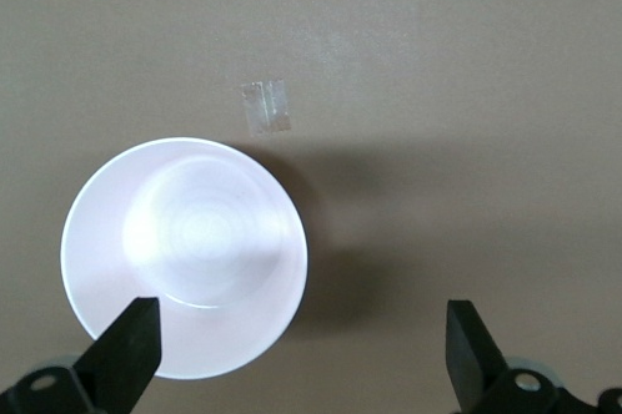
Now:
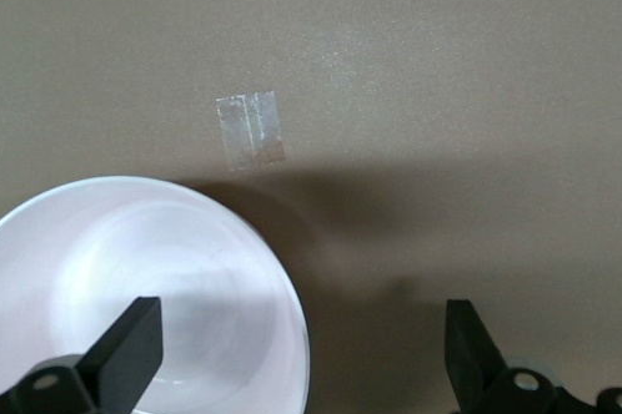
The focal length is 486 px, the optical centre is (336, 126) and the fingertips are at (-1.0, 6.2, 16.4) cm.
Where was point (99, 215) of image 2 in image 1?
[157, 167]
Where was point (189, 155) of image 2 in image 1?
[221, 124]
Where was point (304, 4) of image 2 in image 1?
[305, 14]
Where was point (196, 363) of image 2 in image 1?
[225, 272]
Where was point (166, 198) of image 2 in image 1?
[206, 155]
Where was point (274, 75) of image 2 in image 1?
[283, 68]
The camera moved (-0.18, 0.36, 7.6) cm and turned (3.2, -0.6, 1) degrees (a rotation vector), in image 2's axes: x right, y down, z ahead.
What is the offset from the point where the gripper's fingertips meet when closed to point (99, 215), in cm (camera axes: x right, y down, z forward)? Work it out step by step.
Same point in image 1: (157, 167)
Lens distortion: small
With the camera's turn undone = (157, 167) rotated by (-3.2, 0.6, -1) degrees = (163, 197)
Parallax in x = 163 - 99 = 64 px
Pixels from centre = 163 - 336 = -173 px
Depth = (focal length * move right - pixels from centre * move ahead) / parallax = (486 * (-0.18) - (-173) * 7.6) / 64 = (-87.48 - (-1314.8)) / 64 = 1227.32 / 64 = 19.2 cm
Right of the camera = (x - centre x) * depth / focal length = (99 - 336) * 19.2 / 486 = -9.4 cm
Down from the camera = (y - centre y) * depth / focal length = (215 - 126) * 19.2 / 486 = 3.5 cm
Offset = (right, down, depth) - fingertips = (-9.4, 3.5, 19.2) - (-1.0, 6.2, 16.4) = (-8.4, -2.7, 2.8) cm
Between the fingers? no
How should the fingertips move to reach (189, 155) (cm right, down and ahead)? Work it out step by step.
Same point in image 1: (221, 124)
Lens distortion: small
With the camera's turn undone = (221, 124) rotated by (-3.2, 0.6, -1) degrees = (226, 153)
Parallax in x = 226 - 189 = 37 px
Pixels from centre = 226 - 336 = -110 px
Depth = (focal length * move right - pixels from centre * move ahead) / parallax = (486 * (-0.18) - (-110) * 7.6) / 37 = (-87.48 - (-836)) / 37 = 748.52 / 37 = 20.2 cm
Right of the camera = (x - centre x) * depth / focal length = (189 - 336) * 20.2 / 486 = -6.1 cm
Down from the camera = (y - centre y) * depth / focal length = (155 - 126) * 20.2 / 486 = 1.2 cm
Offset = (right, down, depth) - fingertips = (-6.1, 1.2, 20.2) - (-1.0, 6.2, 16.4) = (-5.1, -5.0, 3.8) cm
Between the fingers? no
